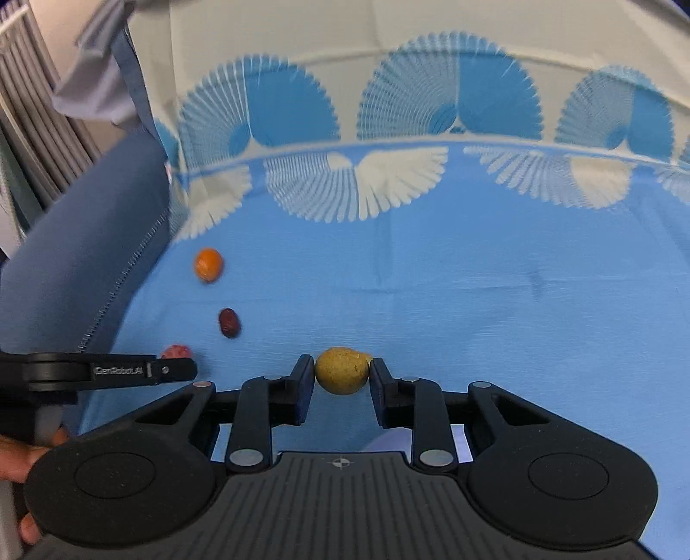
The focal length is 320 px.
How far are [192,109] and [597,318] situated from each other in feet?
1.966

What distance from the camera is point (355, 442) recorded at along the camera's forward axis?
0.226 meters

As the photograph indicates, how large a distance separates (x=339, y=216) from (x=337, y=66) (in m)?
0.222

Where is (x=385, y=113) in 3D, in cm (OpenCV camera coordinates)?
(6.1, -25.1, 41.2)

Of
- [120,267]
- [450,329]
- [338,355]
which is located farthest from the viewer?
[120,267]

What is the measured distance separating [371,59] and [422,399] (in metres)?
0.442

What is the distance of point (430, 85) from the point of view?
1.224ft

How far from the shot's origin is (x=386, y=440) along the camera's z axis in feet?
0.637

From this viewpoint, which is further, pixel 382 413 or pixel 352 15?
pixel 352 15

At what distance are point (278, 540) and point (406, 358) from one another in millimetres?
234

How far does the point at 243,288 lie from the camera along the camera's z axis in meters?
0.359

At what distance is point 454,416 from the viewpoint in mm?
89

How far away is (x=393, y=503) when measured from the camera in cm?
4.5

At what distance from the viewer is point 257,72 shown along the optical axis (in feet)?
1.268

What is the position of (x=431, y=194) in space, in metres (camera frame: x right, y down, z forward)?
(0.109, -0.116, 0.377)

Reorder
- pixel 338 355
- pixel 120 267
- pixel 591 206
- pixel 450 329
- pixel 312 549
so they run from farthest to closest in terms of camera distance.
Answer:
pixel 120 267 → pixel 591 206 → pixel 450 329 → pixel 338 355 → pixel 312 549

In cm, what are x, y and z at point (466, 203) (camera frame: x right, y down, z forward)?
(14.7, -10.2, 35.5)

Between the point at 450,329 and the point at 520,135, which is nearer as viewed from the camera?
the point at 450,329

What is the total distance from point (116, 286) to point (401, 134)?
461 mm

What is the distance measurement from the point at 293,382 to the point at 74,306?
0.367m

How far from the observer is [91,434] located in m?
0.051

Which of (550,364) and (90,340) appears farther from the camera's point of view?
(90,340)

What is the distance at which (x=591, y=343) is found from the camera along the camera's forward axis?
0.704 feet
